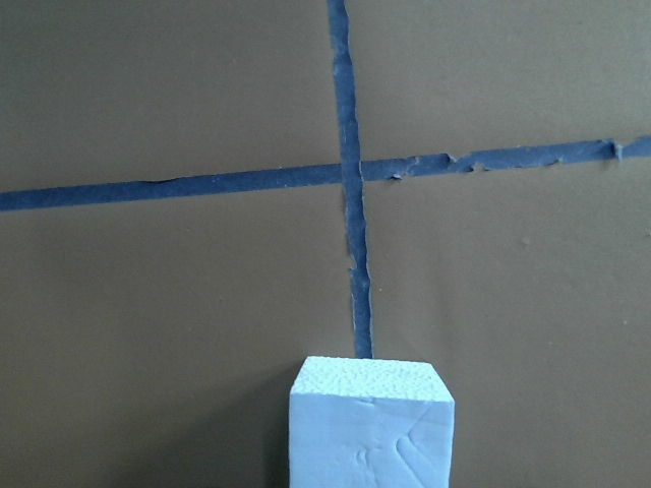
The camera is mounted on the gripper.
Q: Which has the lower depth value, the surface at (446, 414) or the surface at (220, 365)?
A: The surface at (446, 414)
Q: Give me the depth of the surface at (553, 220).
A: 21.3 cm
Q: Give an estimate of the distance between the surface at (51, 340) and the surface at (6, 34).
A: 15.2 cm
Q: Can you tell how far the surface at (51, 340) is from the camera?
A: 22.7 cm
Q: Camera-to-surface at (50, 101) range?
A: 22.8 cm
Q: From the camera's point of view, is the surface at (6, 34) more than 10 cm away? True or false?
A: True
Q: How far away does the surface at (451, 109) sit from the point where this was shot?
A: 21.6 cm
